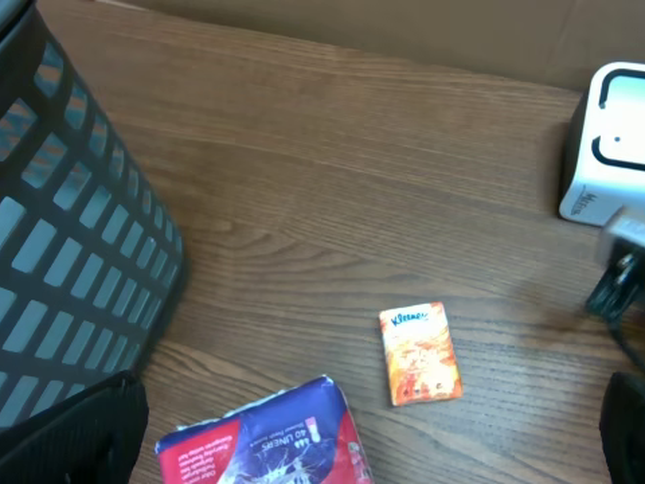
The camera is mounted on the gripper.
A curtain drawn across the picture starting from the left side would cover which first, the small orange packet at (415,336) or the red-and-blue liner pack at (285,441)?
the red-and-blue liner pack

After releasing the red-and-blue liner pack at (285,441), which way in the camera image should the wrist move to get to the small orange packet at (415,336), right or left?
right

